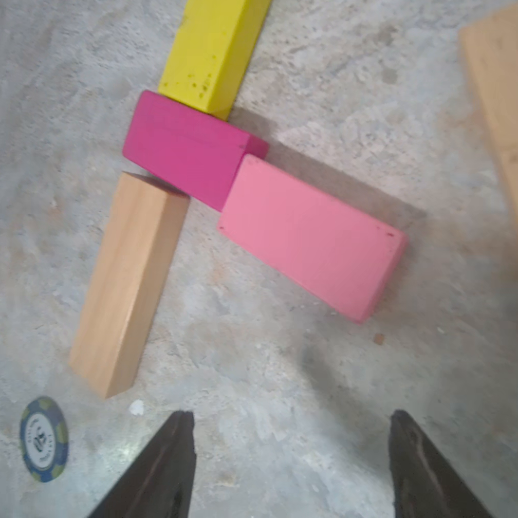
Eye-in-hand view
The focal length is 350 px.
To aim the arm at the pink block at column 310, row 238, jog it 0.7 centimeters to the right and 3.5 centimeters up.
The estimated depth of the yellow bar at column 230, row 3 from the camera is 13.0 centimeters.
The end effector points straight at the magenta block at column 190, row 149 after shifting 3.9 centimeters to the left and 5.3 centimeters up.
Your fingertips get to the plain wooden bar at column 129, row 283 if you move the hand 6.9 centimeters to the left, 0.1 centimeters up and 6.0 centimeters forward.
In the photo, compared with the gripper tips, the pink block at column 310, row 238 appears higher.
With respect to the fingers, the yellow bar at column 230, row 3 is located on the left.
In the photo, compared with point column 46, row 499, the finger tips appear higher.
